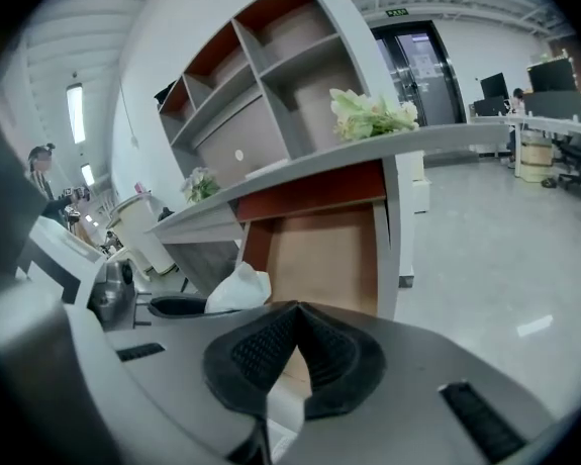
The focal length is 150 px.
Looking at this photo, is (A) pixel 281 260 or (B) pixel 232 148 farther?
(B) pixel 232 148

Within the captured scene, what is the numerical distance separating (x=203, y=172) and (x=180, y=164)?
1.243 ft

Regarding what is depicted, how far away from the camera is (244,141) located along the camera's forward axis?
21.19 inches

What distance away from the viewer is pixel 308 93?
14.40 inches

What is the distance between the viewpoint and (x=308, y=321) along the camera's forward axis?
0.091m

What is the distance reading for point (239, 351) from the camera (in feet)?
0.189

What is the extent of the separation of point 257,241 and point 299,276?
8.6cm

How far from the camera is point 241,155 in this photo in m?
0.579

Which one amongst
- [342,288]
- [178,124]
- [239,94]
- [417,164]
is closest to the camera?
[342,288]

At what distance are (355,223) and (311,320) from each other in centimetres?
14.4

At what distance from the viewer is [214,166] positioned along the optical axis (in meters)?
0.670

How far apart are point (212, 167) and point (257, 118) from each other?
0.349m

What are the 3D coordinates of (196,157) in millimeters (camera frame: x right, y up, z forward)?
(-484, 382, 672)

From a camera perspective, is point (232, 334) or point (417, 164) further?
point (417, 164)

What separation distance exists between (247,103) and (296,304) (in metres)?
0.627

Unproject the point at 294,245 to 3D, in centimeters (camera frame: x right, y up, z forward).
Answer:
(0.6, -2.0, 23.5)

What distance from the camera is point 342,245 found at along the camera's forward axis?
0.639 ft

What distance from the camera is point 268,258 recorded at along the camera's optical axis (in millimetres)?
254

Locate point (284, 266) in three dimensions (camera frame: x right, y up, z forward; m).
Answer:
(-0.010, -0.052, 0.234)

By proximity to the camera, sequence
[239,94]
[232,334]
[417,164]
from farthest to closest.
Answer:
[417,164] → [239,94] → [232,334]

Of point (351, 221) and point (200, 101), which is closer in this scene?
point (351, 221)

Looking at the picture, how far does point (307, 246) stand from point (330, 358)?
6.32 inches

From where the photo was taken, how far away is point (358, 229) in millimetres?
188
